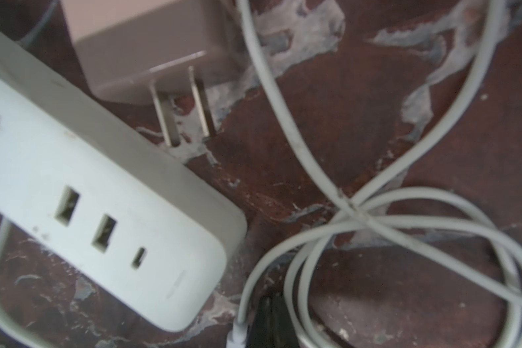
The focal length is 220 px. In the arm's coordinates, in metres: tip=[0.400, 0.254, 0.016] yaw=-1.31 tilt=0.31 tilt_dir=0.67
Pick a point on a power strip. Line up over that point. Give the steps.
Power strip: at (57, 164)
Spot straight below the gripper: (271, 302)
Gap right in the image ≈ -0.063 m
Gap up in the image ≈ 0.058 m
Image right, in the arm's axes = (cos(yaw), sin(yaw)) = (cos(-1.31), sin(-1.31)) = (0.258, -0.966)
Image up, in the arm's axes = (-sin(yaw), cos(yaw)) = (0.966, 0.258)
Move = gap right · image right + gap up · image up = -0.063 · (0.258, -0.966) + 0.058 · (0.966, 0.258) = (0.040, 0.076) m
New position = tip + move = (0.400, 0.254) + (0.040, 0.076) = (0.440, 0.330) m
Length of the move = √(0.040² + 0.076²) = 0.086 m
Lined up already (within 0.02 m)? 0.086 ≥ 0.02, so no
